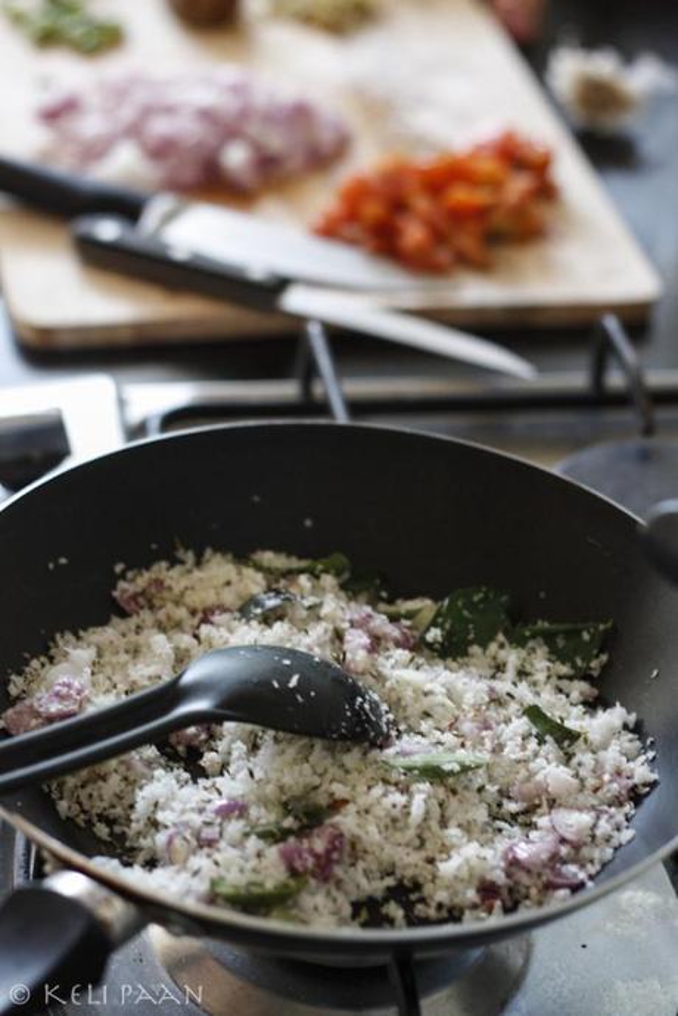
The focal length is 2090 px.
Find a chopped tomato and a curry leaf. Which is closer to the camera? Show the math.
Chopped tomato: at (445, 205), depth ~ 111.0 cm
Curry leaf: at (437, 764), depth ~ 74.4 cm
Comparison: 74.4 < 111.0
Closer: curry leaf
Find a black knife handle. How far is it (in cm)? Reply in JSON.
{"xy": [173, 264], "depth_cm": 105.4}
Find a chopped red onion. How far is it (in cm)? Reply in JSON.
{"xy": [193, 128], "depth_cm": 113.2}
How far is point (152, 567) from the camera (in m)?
0.826
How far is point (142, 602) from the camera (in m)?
0.814
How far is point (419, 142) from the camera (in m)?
1.202
